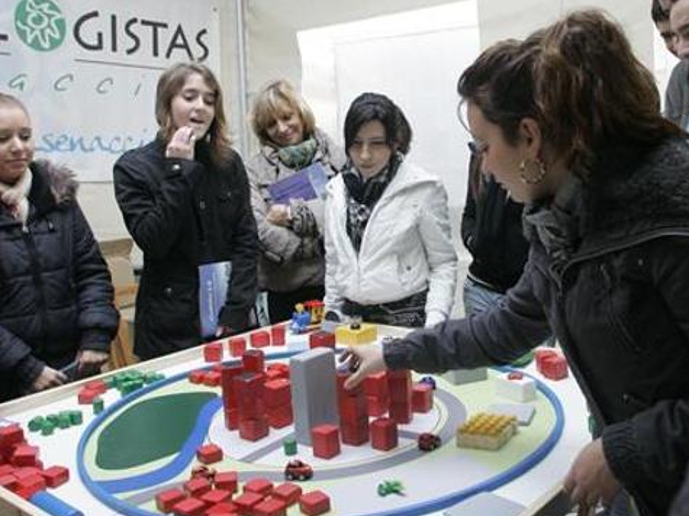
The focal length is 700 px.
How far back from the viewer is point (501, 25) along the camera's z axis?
2.90 m

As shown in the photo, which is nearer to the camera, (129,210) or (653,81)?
(653,81)

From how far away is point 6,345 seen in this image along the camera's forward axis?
179 centimetres

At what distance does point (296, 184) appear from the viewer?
8.10ft

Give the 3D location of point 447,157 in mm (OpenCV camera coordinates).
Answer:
(480, -467, 3190)

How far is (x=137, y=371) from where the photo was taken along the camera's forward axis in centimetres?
177

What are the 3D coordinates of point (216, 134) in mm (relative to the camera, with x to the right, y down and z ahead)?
(-400, -396, 2247)

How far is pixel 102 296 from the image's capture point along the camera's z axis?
79.7 inches

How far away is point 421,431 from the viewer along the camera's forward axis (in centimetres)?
133

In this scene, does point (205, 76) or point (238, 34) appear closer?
point (205, 76)

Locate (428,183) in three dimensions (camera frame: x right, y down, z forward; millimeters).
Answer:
(271, -239, 2211)

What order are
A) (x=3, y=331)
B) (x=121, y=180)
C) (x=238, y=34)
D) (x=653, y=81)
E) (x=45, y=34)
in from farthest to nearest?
(x=238, y=34) > (x=45, y=34) > (x=121, y=180) > (x=3, y=331) > (x=653, y=81)

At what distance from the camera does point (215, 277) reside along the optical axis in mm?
2185

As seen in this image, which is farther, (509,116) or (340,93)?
(340,93)

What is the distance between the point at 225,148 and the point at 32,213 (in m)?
0.59

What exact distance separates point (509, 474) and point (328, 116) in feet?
8.87

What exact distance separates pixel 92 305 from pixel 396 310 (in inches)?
34.7

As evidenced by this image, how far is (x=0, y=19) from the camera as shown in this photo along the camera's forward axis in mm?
2999

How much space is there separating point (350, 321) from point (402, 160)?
0.55m

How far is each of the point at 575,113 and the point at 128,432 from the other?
103 centimetres

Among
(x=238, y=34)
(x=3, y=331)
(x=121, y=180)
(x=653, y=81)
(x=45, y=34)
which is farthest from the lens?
(x=238, y=34)

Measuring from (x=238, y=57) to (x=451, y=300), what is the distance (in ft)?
7.65

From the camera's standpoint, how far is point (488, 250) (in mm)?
2210
